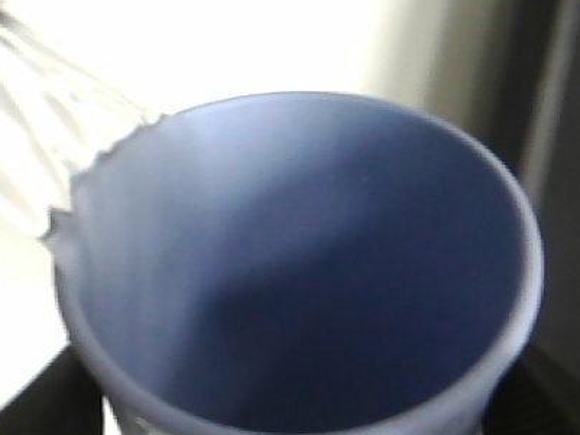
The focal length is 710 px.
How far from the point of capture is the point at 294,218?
17.0cm

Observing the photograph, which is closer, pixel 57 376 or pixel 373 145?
pixel 57 376

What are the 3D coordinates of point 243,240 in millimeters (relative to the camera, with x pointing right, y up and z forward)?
(-11, -6, 169)

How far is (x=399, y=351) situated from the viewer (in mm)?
169

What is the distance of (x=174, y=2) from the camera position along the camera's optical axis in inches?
15.49

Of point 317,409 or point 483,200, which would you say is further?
point 317,409

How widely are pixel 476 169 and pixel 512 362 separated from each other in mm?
53

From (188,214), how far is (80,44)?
0.266 metres

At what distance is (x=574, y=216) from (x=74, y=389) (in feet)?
0.903

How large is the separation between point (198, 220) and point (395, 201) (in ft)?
0.148

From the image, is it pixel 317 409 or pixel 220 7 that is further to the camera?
pixel 220 7

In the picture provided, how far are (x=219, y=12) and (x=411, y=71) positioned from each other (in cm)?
11.1

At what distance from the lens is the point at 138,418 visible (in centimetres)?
9.5

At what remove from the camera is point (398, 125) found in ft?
0.501

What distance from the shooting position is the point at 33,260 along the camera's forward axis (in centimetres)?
36.1

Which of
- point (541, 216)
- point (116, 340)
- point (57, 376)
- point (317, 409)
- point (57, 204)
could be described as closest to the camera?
point (57, 376)

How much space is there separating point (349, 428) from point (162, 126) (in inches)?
3.50

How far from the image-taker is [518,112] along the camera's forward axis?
1.029 ft

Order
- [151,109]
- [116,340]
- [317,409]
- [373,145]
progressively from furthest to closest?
[151,109], [317,409], [373,145], [116,340]

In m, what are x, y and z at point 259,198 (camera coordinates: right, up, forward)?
(-0.007, 0.004, 0.167)

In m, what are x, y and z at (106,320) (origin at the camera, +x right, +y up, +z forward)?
(-0.034, -0.019, 0.133)

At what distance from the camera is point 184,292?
0.161 meters

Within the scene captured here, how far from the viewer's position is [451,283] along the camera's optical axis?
0.150 metres
